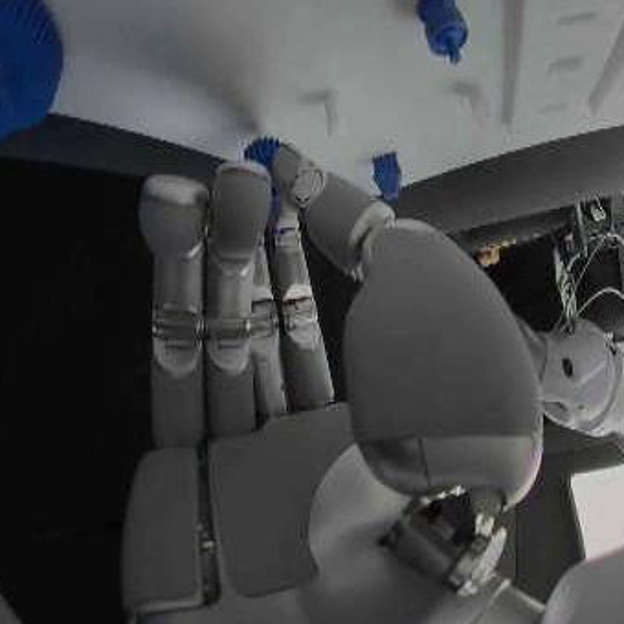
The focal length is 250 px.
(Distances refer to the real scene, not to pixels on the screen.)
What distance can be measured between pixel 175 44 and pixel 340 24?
0.059 metres

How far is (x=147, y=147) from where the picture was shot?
120mm

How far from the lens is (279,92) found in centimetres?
9.2

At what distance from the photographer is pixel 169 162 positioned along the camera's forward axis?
5.58 inches

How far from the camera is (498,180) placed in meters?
0.223

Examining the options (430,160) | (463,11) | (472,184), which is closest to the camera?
(463,11)

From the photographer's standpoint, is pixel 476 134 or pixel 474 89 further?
pixel 476 134

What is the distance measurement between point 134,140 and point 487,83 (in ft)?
0.653

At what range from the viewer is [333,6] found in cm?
5.3

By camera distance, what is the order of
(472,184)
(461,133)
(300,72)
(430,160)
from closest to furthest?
1. (300,72)
2. (461,133)
3. (430,160)
4. (472,184)

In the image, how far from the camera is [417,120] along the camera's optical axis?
0.383ft

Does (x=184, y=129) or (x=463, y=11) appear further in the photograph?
(x=184, y=129)

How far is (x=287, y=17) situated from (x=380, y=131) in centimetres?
8.8

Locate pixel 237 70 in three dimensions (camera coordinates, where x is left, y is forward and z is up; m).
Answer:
(0.031, 0.076, 0.075)

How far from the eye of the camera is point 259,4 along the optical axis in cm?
5.1

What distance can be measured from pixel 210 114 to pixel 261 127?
0.029 meters

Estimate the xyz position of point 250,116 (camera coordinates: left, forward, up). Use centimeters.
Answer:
(3.2, 10.4, 7.6)

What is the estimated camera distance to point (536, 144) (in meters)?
0.130

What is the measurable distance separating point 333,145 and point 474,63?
0.092 m

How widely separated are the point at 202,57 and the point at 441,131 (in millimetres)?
141

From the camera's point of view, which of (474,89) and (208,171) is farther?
(208,171)

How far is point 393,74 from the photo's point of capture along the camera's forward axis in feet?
0.272

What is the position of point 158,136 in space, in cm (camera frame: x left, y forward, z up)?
(8.5, 10.4, 7.1)
